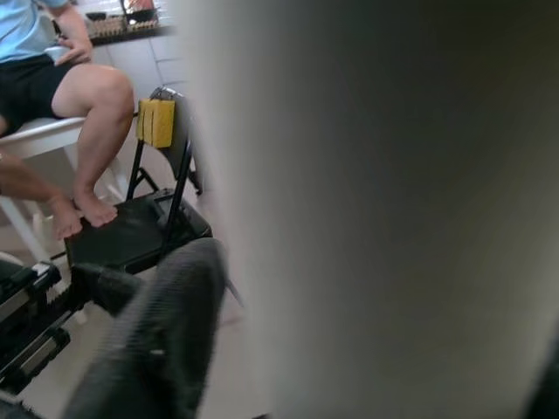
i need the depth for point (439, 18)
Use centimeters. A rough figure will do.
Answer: roughly 4 centimeters
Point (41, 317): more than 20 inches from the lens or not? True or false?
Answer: false
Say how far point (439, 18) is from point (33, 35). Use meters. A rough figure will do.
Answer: roughly 1.46 meters
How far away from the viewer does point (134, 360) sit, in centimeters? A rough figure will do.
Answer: roughly 6 centimeters
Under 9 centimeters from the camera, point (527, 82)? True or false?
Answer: true
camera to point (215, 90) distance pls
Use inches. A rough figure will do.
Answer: roughly 2 inches
